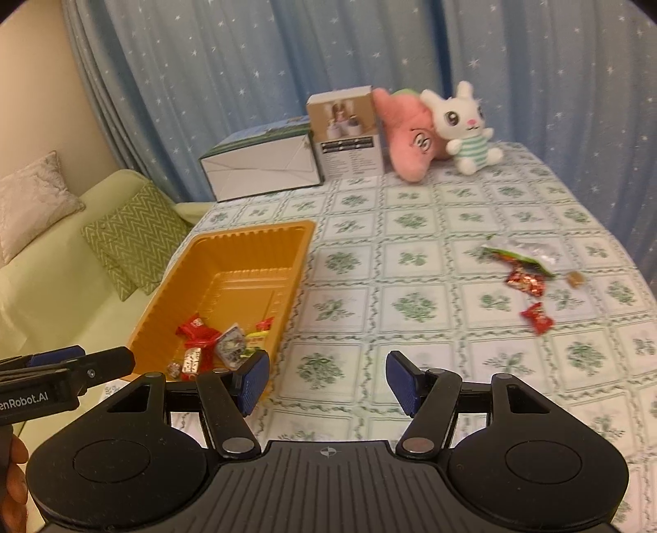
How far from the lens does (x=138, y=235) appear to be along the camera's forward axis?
1.089 meters

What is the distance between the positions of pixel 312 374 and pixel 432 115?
0.537 m

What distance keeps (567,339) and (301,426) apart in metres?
0.307

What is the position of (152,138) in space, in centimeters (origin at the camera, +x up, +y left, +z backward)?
(69.9, 83.6, -117.8)

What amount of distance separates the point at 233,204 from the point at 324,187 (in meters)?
0.221

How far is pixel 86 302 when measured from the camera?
1.026m

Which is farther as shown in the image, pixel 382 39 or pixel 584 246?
pixel 382 39

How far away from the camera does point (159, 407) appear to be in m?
0.067

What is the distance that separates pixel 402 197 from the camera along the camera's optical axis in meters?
0.534

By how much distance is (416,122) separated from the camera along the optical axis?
54.6 cm

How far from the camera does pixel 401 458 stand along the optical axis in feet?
0.181

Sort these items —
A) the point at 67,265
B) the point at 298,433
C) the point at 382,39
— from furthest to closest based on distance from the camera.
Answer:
1. the point at 67,265
2. the point at 382,39
3. the point at 298,433

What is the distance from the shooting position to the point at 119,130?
3.711ft

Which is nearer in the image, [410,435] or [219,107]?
[410,435]

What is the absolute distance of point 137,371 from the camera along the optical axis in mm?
325

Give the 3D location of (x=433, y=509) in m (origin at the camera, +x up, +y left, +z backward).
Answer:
(-0.038, -0.018, -0.039)

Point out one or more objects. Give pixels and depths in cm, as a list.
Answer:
- tablecloth (411,261): 41.4 cm
- rabbit (463,126): 49.3 cm
- small brown sweet (573,280): 30.4 cm

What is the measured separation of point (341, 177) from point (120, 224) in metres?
0.969
